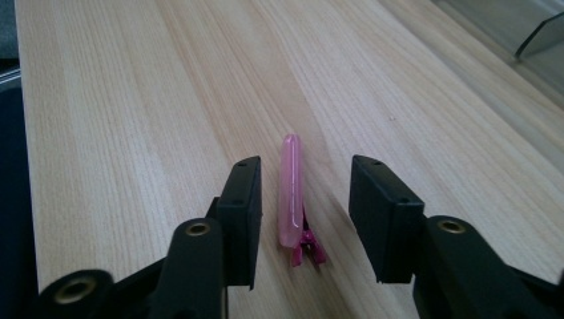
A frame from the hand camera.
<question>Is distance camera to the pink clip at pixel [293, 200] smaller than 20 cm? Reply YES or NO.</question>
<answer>YES</answer>
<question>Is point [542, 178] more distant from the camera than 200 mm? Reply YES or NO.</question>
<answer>NO</answer>
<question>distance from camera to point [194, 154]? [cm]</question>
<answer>Close to 13.1 cm.</answer>
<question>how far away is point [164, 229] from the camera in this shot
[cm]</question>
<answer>11.6 cm or so.</answer>
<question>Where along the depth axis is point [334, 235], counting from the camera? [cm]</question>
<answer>The camera is 11.2 cm from point [334, 235].</answer>
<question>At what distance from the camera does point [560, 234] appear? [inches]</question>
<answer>Roughly 4.2 in from the viewpoint.</answer>
